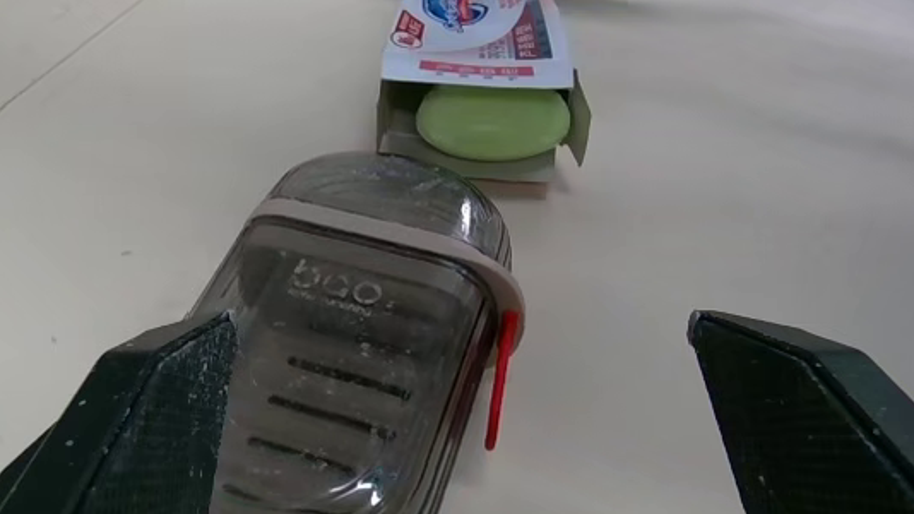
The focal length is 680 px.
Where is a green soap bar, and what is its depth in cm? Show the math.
Position in the image: (493, 120)
Edges: (416, 122), (568, 127)
Span in pixels = √((568 − 416)² + (127 − 122)²) = 152 px
True span ≈ 4.8 cm
Depth = focal length × true span / span in pixels = 680 × 4.8 / 152 = 21.5 cm
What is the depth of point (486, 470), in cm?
13.9
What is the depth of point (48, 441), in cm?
6.4
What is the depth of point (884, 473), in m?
0.062
